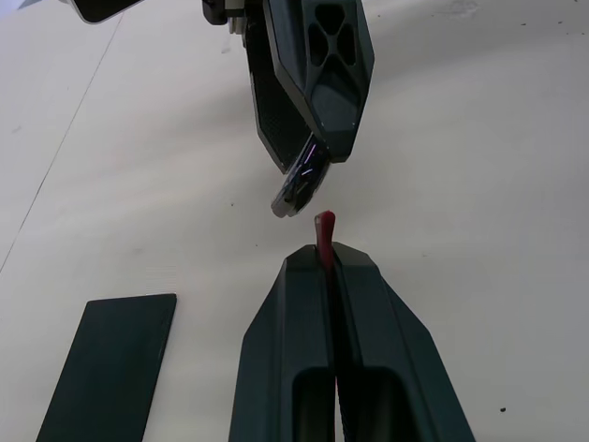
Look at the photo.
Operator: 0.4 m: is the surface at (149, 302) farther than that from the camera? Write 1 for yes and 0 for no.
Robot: 0
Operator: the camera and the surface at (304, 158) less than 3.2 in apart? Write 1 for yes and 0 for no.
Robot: 0
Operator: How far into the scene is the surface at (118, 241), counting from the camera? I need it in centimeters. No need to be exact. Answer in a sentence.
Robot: The surface at (118, 241) appears at a camera distance of 22 cm.
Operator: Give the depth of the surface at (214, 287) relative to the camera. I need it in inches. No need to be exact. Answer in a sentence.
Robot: The surface at (214, 287) lies at roughly 7 in from the camera.
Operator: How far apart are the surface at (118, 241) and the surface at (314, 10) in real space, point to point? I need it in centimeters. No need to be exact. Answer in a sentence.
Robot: The Euclidean distance from the surface at (118, 241) to the surface at (314, 10) measures 18 cm.
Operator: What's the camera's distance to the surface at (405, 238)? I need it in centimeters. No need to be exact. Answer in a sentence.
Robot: The surface at (405, 238) has a depth from the camera of 16 cm.
